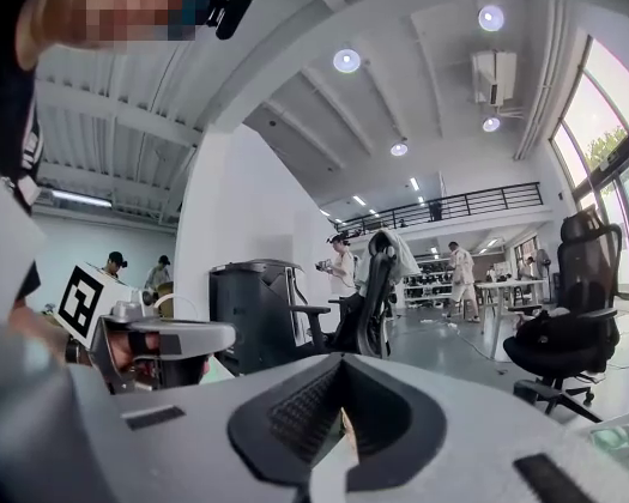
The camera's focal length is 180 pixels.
depth to the spot at (352, 168) ... 6.73 meters
depth diff the spot at (389, 119) - the spot at (182, 331) ... 4.66 meters
distance between the spot at (260, 344) and the spot at (415, 357) ... 1.72 meters
the spot at (182, 331) to the spot at (389, 119) dist ... 6.83 meters
the spot at (330, 129) depth ... 5.46 meters
